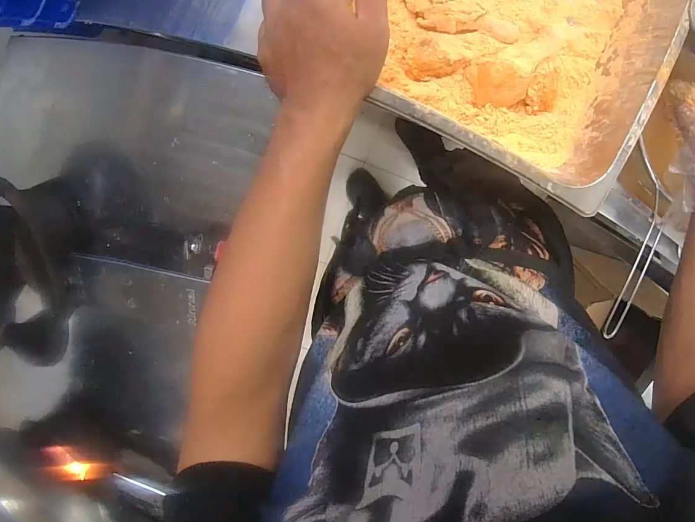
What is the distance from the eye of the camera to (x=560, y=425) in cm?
10.7

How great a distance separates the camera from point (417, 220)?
14.20 inches

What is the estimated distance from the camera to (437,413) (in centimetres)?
14.1

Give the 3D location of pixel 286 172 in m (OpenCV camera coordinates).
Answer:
(-0.044, -0.061, 0.257)

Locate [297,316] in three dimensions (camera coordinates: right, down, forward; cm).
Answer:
(-3.9, 4.1, 28.2)

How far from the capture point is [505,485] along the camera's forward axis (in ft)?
0.292

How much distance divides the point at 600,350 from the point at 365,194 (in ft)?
3.628

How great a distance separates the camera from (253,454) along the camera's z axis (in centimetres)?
22.0

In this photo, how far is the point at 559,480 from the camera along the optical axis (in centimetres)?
8.2

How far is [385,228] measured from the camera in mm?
375

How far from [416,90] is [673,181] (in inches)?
12.06

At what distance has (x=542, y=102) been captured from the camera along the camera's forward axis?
14.31 inches

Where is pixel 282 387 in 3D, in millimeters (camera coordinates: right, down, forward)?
(-51, 92, 269)

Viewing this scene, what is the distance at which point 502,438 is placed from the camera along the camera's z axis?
0.108 meters
